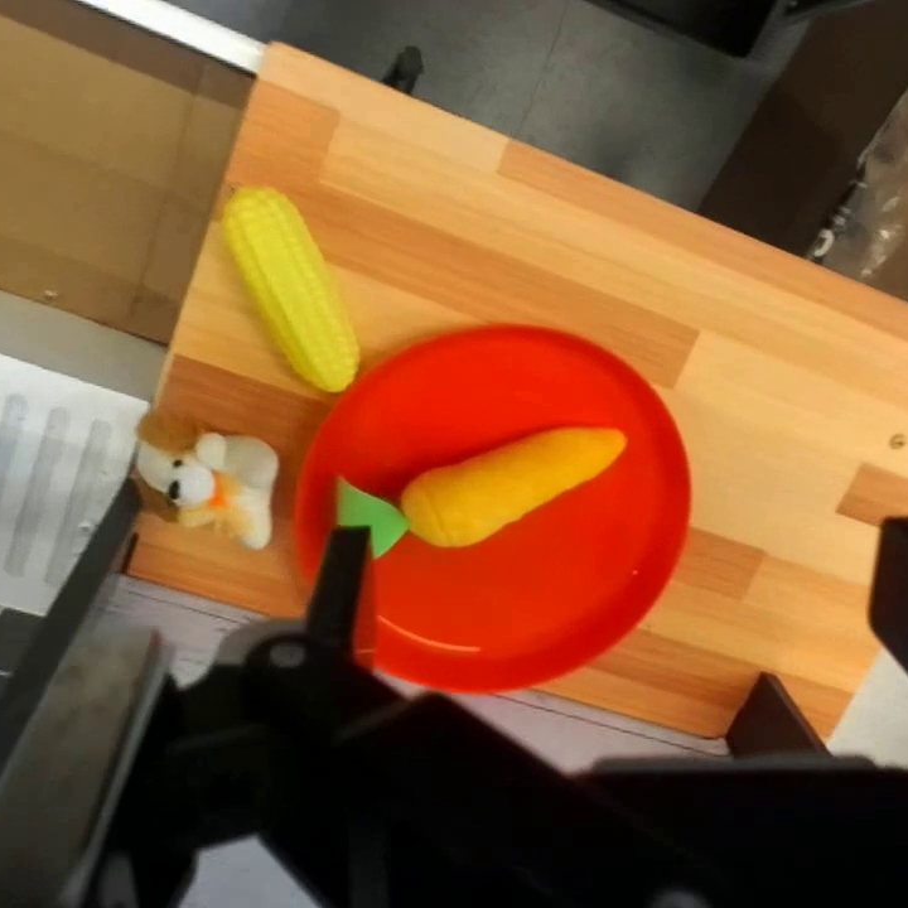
Q1. Length of the small white-and-brown toy at (x=204, y=471) in millimeters?
A1. 59 millimeters.

Q2. Length of the yellow corn toy at (x=284, y=269) in millimeters?
A2. 92 millimeters.

Q3. How far is the carrot plushie at (x=474, y=496) located from the yellow corn toy at (x=284, y=269) in millimeters?
A3. 128 millimeters.

